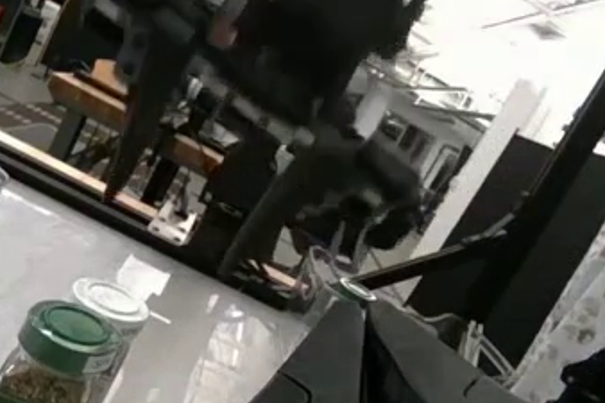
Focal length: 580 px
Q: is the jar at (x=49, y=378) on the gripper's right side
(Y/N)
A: N
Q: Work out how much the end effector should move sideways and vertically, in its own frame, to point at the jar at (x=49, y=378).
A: 13.0 cm to the left; 9.7 cm down
